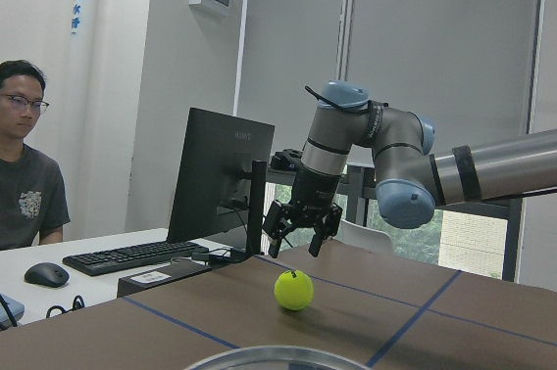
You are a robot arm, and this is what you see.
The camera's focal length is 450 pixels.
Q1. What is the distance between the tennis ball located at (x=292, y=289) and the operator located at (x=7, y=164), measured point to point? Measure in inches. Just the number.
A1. 47.3

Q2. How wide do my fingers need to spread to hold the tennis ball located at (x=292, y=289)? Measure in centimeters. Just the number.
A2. 6.7

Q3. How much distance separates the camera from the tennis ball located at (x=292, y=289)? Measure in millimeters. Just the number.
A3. 771

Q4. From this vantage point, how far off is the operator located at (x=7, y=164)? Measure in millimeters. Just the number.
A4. 1549

